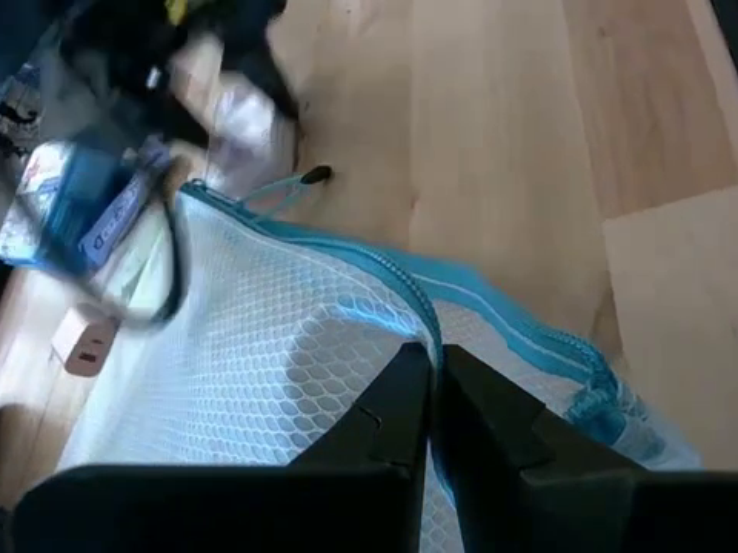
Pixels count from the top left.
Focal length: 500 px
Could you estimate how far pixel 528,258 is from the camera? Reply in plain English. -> Estimated at 197 mm.
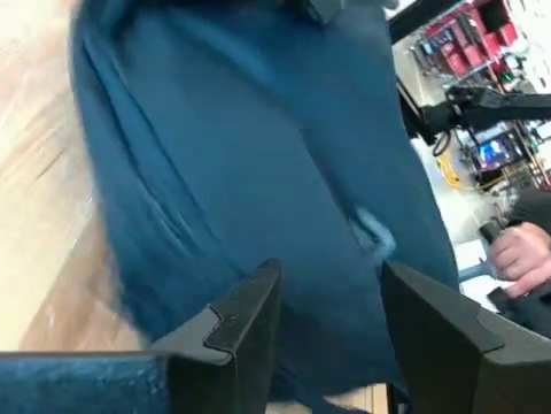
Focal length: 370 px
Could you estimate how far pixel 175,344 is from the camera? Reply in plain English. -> Estimated at 58 mm.
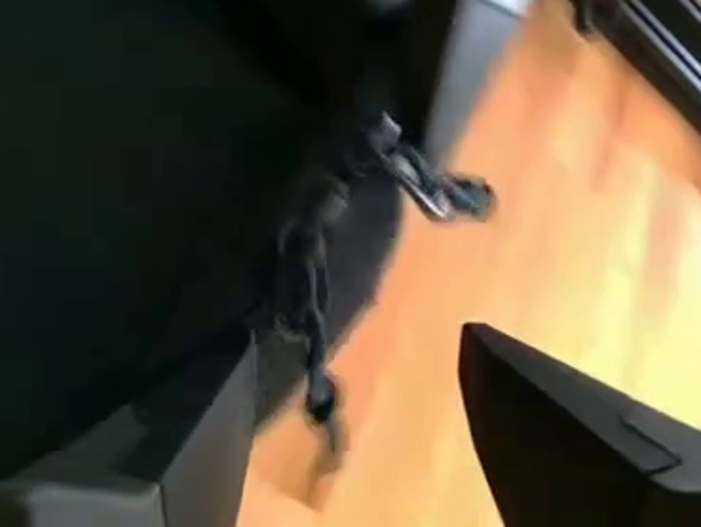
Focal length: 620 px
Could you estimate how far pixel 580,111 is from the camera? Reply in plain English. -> Estimated at 390 mm.
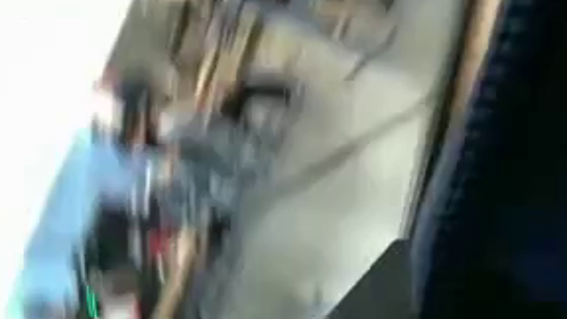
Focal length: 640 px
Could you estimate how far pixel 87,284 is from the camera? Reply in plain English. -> Estimated at 3838 mm.
